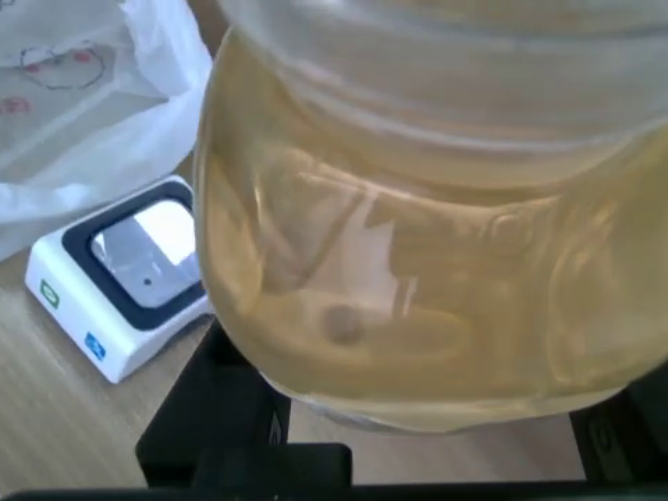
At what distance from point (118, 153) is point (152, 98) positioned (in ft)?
0.31

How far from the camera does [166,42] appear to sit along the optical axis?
43.5cm

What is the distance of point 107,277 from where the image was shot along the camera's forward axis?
0.961ft

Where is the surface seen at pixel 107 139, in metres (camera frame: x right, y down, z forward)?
(-0.190, -0.094, 0.402)

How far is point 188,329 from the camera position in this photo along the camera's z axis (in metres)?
0.36

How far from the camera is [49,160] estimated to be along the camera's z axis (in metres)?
0.38

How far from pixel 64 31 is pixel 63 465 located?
36.2cm

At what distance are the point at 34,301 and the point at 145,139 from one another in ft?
0.52

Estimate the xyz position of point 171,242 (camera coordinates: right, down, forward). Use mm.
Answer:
(-109, -5, 320)

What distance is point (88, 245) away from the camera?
29.7cm

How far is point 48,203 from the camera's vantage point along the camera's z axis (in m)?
0.31

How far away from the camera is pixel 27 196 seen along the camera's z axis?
303mm

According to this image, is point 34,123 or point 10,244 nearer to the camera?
point 10,244

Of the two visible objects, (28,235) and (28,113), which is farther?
(28,113)

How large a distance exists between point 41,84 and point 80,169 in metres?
0.10

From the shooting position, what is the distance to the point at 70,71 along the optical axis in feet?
1.41
